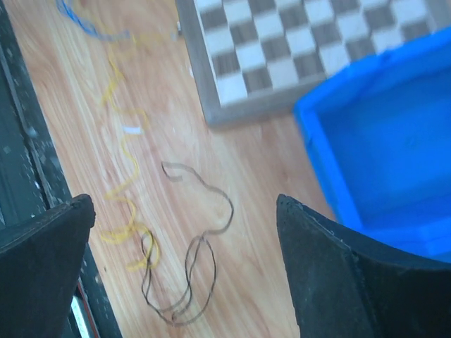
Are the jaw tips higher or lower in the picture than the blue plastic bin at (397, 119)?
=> The jaw tips are lower in the picture.
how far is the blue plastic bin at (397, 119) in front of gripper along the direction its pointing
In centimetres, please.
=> 17.7 centimeters along the approach axis.
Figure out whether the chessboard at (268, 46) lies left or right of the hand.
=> Right for the chessboard at (268, 46).
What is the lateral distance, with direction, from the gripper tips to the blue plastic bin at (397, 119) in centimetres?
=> Looks like 23.5 centimeters right.
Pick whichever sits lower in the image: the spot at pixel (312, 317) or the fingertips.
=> The spot at pixel (312, 317) is lower in the image.
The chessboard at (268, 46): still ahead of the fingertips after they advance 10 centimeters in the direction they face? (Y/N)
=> Y
